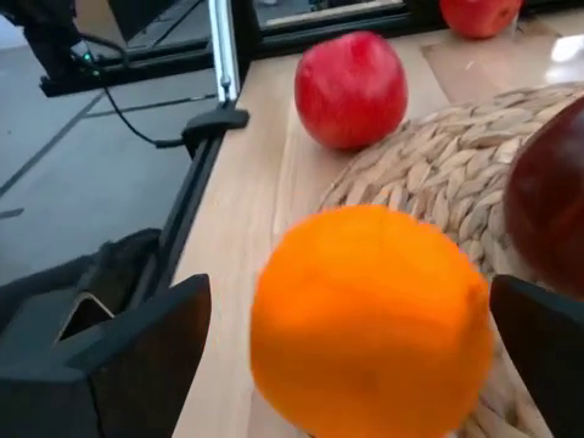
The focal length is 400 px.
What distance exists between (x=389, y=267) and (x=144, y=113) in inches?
105.85

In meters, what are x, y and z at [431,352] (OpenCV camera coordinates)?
(0.033, 0.032, 0.091)

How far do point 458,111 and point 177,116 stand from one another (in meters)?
2.315

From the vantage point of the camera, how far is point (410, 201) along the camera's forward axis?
0.724 feet

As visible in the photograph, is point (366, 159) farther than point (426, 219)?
Yes

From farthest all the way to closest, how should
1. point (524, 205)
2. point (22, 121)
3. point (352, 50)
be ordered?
point (22, 121) > point (352, 50) > point (524, 205)

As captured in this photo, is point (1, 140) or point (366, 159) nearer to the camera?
point (366, 159)

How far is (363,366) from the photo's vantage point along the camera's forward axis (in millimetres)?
92

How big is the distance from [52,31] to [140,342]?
1.820 feet

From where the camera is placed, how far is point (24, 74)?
382.7cm

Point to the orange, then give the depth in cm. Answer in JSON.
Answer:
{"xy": [366, 323], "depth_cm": 9.1}

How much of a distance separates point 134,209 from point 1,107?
228.4 cm

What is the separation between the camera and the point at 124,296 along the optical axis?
20.8 centimetres

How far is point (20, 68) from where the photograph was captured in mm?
4011

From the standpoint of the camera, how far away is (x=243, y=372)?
173 mm

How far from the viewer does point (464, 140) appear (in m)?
0.256

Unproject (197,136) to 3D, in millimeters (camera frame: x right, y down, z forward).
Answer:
(-86, -76, 368)

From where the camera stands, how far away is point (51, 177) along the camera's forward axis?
7.052 ft
